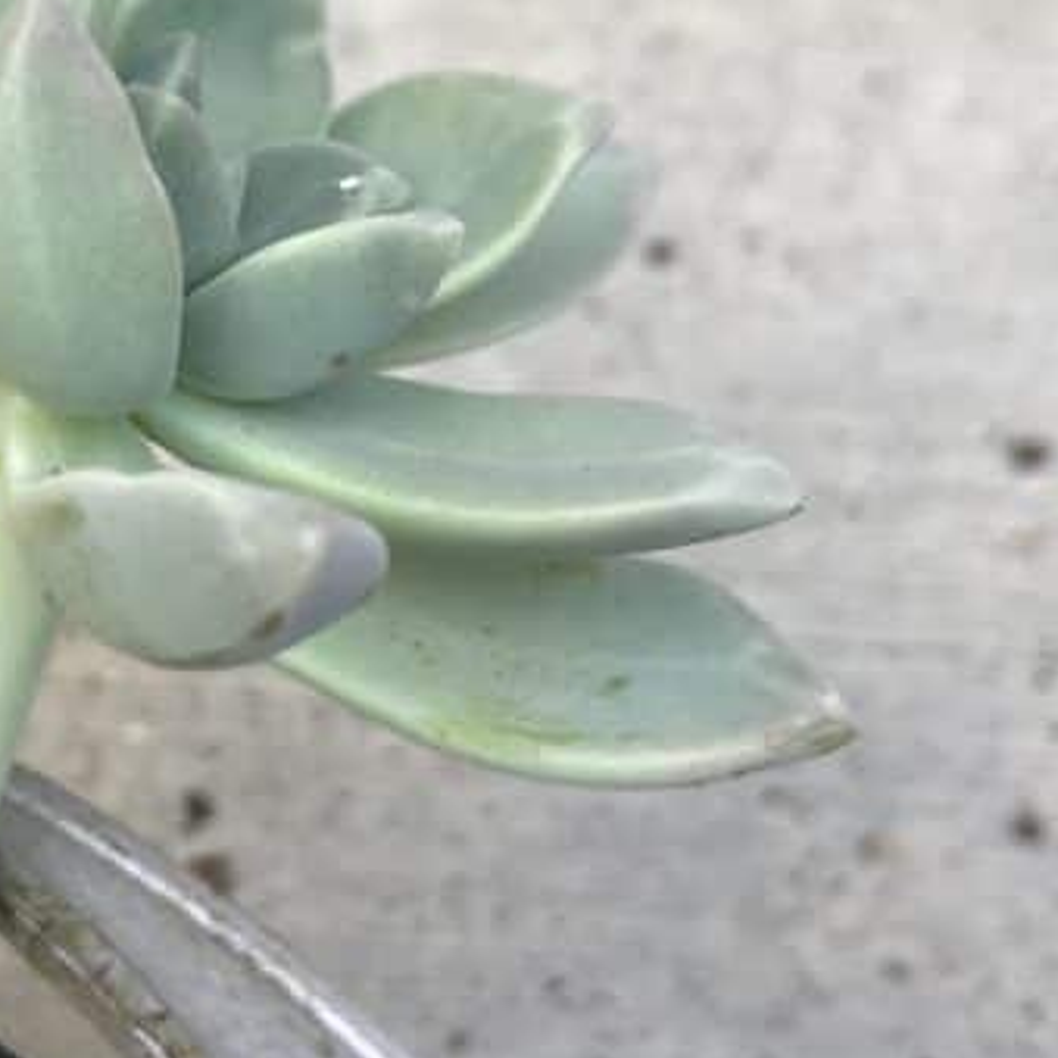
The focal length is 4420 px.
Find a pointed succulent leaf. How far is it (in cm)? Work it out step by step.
Position in the image: (488, 463)
Endpoints: (145, 419), (797, 497)
Apparent size = √((797 - 145)² + (497 - 419)²) = 657 px
Physical size ≈ 2.6 cm
Depth = focal length · physical size / apparent size = 4420 · 2.6 / 657 = 17.5 cm
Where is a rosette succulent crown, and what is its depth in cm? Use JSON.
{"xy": [151, 251], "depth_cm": 16.5}
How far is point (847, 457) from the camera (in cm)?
23.5
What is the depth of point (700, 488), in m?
0.167
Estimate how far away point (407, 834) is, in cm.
22.3
